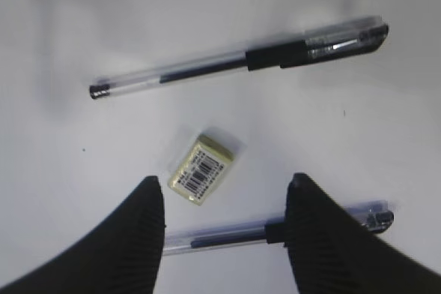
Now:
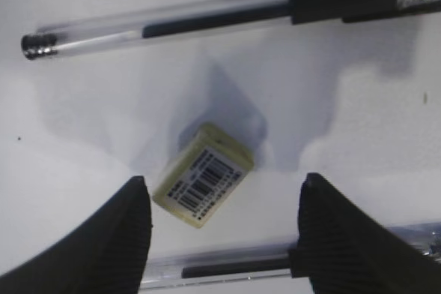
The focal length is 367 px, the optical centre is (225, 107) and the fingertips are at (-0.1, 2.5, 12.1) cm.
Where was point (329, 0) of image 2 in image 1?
[268, 55]
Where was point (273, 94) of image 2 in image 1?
[242, 113]
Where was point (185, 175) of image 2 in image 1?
[187, 167]
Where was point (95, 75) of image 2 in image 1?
[132, 107]
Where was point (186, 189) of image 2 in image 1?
[189, 177]
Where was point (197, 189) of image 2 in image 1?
[196, 177]
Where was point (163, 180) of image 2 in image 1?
[174, 172]
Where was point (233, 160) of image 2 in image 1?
[218, 156]
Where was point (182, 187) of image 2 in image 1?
[186, 176]
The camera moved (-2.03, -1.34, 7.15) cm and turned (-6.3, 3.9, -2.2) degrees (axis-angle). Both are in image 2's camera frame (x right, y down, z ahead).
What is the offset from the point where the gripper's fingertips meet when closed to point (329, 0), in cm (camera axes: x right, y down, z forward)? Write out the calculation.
Same point in image 1: (268, 55)
Lens distortion: small
Without the rotation = (268, 55) rotated by (6.3, -3.9, 2.2) degrees = (246, 15)
Disparity in x = 246 − 329 = -83 px
Pixels from centre = 246 − 225 = 21 px
Depth = (focal length × move right − pixels from centre × move ahead) / disparity = (367 × (-2.03) − 21 × 7.15) / (-83) = (-745.01 − 150.15) / (-83) = -895.16 / (-83) = 10.8 cm
Right of the camera = (x − centre x) × depth / focal length = (329 − 225) × 10.8 / 367 = 3.1 cm
Down from the camera = (y − centre y) × depth / focal length = (0 − 107) × 10.8 / 367 = -3.1 cm
Offset = (right, down, depth) − fingertips = (3.1, -3.1, 10.8) − (-0.1, 2.5, 12.1) = (3.2, -5.6, -1.3) cm
Between the fingers? no
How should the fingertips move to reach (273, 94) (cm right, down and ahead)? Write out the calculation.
Same point in image 1: (242, 113)
Lens distortion: small
Without the rotation = (242, 113) rotated by (6.3, -3.9, 2.2) degrees = (218, 73)
Disparity in x = 218 − 273 = -55 px
Pixels from centre = 218 − 225 = -7 px
Depth = (focal length × move right − pixels from centre × move ahead) / disparity = (367 × (-2.03) − (-7) × 7.15) / (-55) = (-745.01 − (-50.05)) / (-55) = -694.96 / (-55) = 12.6 cm
Right of the camera = (x − centre x) × depth / focal length = (273 − 225) × 12.6 / 367 = 1.6 cm
Down from the camera = (y − centre y) × depth / focal length = (94 − 107) × 12.6 / 367 = -0.4 cm
Offset = (right, down, depth) − fingertips = (1.6, -0.4, 12.6) − (-0.1, 2.5, 12.1) = (1.7, -2.9, 0.5) cm
Between the fingers? no
